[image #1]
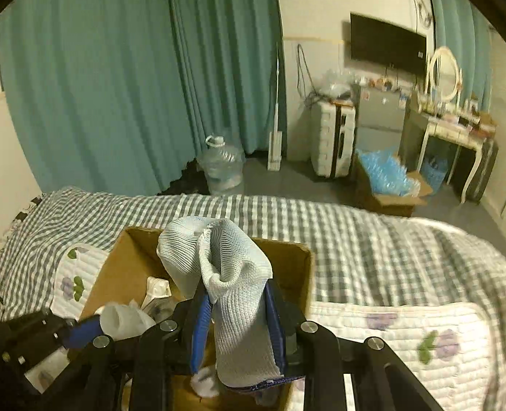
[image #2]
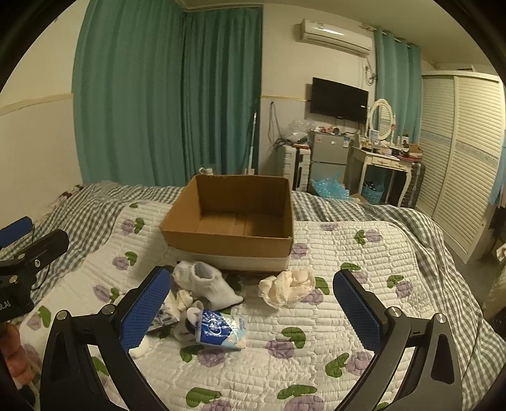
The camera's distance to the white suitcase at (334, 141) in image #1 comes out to 60.2 in.
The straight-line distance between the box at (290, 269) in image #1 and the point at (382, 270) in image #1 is 7.0 in.
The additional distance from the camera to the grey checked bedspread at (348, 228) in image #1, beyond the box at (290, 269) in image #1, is 5.7 in.
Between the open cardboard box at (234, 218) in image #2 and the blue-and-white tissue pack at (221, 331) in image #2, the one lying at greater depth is the open cardboard box.
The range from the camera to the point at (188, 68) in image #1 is 65.6 in.
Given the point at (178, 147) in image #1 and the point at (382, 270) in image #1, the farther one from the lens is the point at (178, 147) in image #1.
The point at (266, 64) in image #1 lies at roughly 66.2 in from the camera.
